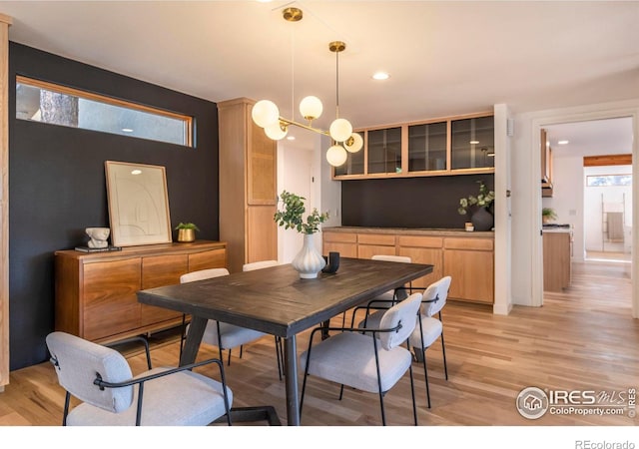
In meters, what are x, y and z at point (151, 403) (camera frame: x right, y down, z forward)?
(-0.65, 0.69, 1.50)

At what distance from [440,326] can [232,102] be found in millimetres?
3113

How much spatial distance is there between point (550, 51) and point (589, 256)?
812cm

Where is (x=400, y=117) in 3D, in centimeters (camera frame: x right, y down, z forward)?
(103, -135, 491)

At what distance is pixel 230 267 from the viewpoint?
14.1ft

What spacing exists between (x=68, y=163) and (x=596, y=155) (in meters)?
9.12

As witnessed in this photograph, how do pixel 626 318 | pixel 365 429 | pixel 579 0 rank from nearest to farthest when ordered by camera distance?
pixel 365 429
pixel 579 0
pixel 626 318

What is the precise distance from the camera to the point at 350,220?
6.10m

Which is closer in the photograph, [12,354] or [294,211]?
[294,211]

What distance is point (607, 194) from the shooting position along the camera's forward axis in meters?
10.0

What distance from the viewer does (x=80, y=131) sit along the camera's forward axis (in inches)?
126

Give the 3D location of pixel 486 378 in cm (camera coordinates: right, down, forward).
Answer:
(114, 105, 265)

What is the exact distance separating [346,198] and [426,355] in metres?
3.41

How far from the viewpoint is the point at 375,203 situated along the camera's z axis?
19.3 feet

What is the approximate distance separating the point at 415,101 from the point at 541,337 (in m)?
2.63

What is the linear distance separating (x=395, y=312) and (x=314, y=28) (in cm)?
190

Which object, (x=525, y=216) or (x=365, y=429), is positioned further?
(x=525, y=216)

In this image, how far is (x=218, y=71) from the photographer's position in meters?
3.35

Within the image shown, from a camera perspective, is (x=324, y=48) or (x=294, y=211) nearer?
(x=294, y=211)

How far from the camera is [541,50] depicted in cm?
285

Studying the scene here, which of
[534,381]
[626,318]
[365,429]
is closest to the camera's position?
[365,429]

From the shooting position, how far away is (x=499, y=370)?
9.14 ft

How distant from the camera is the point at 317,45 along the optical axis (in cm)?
279
